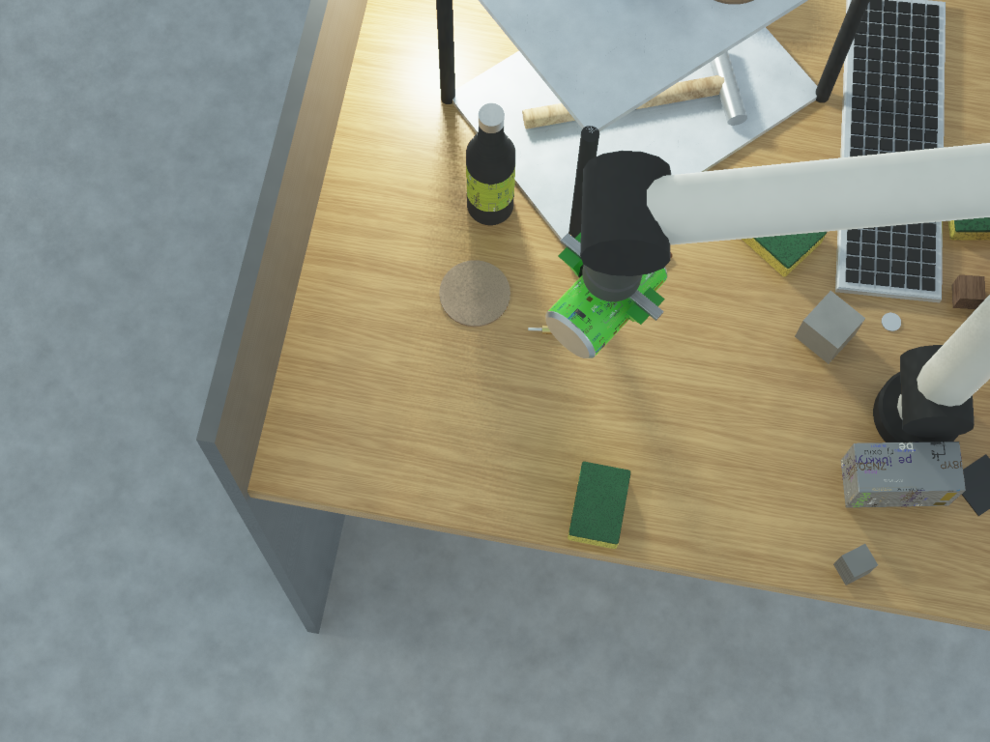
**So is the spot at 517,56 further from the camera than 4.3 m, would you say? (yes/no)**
no

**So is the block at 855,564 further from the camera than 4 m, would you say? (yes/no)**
no

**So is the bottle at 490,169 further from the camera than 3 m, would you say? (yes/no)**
no

